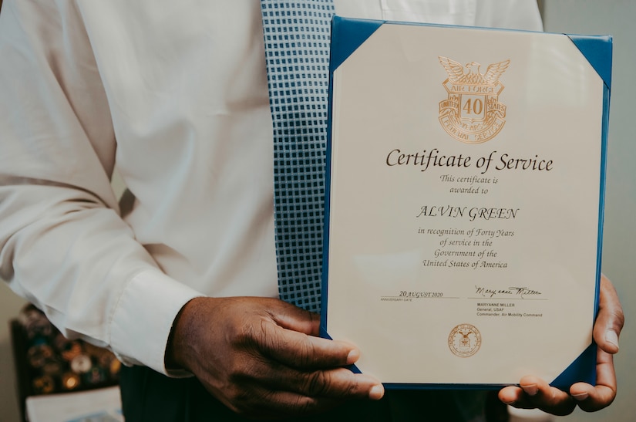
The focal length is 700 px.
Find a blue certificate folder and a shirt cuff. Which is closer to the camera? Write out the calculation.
Blue certificate folder: pixel (462, 161), depth ≈ 55.2 cm
Shirt cuff: pixel (148, 319), depth ≈ 62.0 cm
Compare the depths: 55.2 < 62.0
Closer: blue certificate folder
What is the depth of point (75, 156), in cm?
68.5
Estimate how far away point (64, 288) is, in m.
0.655
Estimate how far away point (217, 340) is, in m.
0.567
